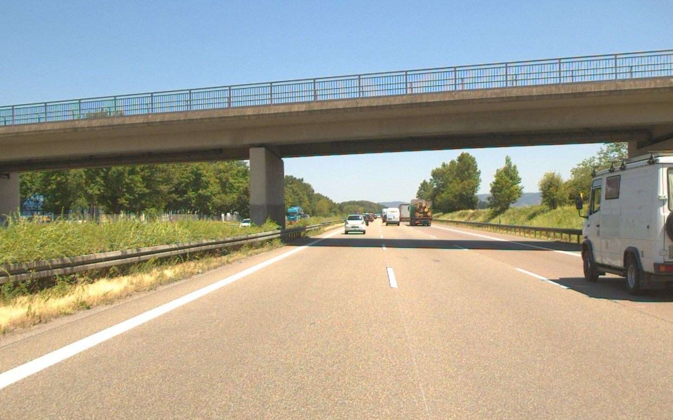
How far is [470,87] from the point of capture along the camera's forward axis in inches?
1362

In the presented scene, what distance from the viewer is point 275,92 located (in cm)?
3834

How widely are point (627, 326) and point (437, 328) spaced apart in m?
2.75

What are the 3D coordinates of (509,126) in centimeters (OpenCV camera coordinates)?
(842, -385, 3604)

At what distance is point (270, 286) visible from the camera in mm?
16514

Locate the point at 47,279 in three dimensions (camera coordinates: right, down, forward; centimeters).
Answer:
(-537, 123, 1428)

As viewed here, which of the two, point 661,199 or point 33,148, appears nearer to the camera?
point 661,199

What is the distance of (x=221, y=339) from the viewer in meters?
9.42

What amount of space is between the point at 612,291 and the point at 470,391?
9.58m

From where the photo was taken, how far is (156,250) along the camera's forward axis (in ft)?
63.6

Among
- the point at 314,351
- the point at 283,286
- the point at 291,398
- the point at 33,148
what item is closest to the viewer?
the point at 291,398

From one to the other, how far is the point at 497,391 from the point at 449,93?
3216cm

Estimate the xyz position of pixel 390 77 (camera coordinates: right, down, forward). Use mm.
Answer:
(2623, -6093, 36122)

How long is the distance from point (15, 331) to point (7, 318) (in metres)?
0.38

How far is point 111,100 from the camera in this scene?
42622 millimetres

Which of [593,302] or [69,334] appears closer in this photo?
[69,334]

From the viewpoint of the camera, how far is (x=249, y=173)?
4109cm

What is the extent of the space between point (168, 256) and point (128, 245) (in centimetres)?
275

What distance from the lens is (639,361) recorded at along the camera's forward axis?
7.90 meters

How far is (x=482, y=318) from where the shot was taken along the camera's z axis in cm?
1127

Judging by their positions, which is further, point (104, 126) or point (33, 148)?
point (33, 148)

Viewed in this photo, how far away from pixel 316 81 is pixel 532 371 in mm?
31333

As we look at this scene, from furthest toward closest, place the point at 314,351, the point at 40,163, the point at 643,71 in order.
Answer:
the point at 40,163 > the point at 643,71 > the point at 314,351
